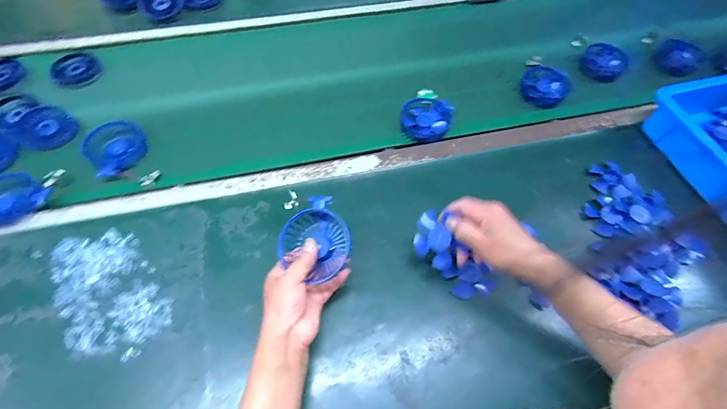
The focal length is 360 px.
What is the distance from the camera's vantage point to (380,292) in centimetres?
49.2

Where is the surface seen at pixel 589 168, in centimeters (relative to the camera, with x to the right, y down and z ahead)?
(38.2, -6.0, 60.8)

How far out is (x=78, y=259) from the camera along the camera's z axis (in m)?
0.486

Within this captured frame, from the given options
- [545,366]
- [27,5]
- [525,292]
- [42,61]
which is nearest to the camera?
[545,366]

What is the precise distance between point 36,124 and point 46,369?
41.9 centimetres

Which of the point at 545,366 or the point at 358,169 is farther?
the point at 358,169

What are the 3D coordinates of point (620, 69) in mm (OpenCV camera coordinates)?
(518, -271, 725)

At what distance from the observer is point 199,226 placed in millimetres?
521

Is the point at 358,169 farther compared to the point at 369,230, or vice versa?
the point at 358,169

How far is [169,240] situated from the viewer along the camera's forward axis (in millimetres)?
508

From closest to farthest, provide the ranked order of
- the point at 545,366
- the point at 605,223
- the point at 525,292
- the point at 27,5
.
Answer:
the point at 545,366
the point at 525,292
the point at 605,223
the point at 27,5

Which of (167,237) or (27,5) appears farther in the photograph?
(27,5)

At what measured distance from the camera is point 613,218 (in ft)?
1.796

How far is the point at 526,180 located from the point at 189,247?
0.523 meters

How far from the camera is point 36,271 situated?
0.488m

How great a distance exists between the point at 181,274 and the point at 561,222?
0.560 m

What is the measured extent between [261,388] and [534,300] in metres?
0.358

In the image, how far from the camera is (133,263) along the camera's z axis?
49.3 cm

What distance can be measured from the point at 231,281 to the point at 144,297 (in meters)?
0.109

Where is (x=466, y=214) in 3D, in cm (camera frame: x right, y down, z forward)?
(12.8, 1.2, 44.4)

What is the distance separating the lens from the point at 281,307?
15.32 inches

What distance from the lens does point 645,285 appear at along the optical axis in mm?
491

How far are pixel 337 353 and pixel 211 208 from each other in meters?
0.281
